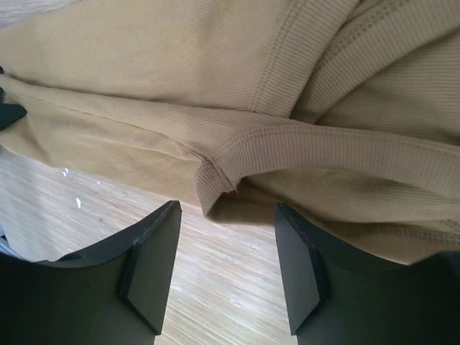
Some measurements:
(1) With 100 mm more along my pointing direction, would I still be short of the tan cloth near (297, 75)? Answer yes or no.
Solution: No.
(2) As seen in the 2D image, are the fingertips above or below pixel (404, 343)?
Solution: Above.
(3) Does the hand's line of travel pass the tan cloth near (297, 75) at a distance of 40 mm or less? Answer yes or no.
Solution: No.
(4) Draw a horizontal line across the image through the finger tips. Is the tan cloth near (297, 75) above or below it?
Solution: Above.
